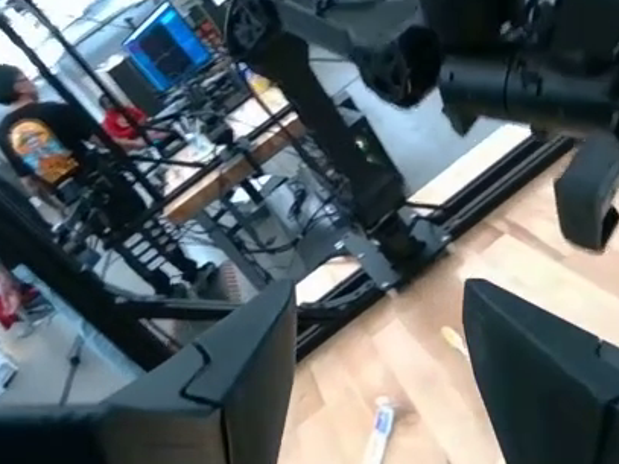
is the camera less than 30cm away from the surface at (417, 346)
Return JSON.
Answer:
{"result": false}
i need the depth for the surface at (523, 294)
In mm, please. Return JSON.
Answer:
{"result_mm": 564}
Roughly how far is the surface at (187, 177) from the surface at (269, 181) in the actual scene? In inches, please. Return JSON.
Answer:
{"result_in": 52.4}
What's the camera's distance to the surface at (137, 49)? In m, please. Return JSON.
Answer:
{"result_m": 3.207}
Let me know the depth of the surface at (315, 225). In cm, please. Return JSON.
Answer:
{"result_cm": 264.8}
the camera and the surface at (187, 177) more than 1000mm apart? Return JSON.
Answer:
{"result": true}
